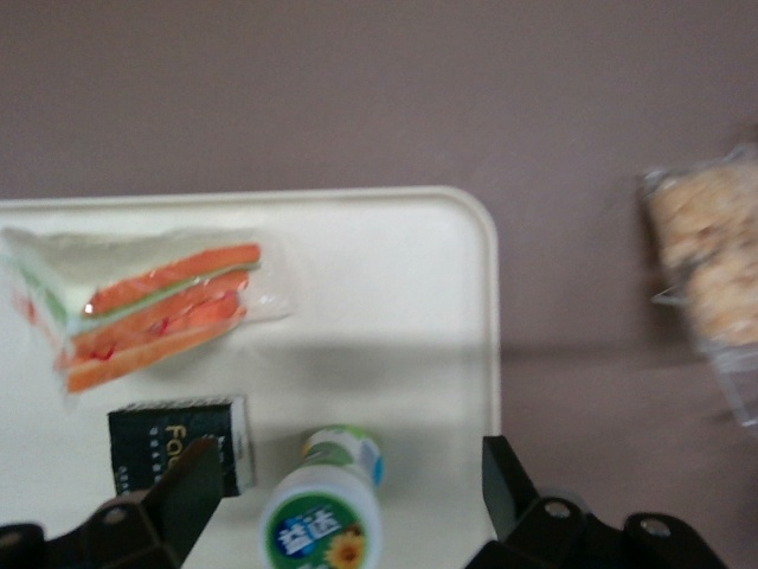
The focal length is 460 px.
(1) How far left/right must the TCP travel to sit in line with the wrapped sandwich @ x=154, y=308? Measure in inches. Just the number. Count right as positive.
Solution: -4
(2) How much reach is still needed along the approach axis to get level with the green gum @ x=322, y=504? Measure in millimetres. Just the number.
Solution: 37
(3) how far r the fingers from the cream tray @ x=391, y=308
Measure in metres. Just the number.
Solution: 0.13
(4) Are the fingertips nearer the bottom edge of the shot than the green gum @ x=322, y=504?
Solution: No.
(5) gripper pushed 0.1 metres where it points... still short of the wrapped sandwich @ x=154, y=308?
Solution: No.
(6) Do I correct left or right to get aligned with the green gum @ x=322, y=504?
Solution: left
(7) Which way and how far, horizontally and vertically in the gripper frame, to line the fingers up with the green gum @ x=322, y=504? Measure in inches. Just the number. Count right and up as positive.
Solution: [-1, -2]
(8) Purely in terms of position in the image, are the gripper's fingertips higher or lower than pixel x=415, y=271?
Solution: Lower.
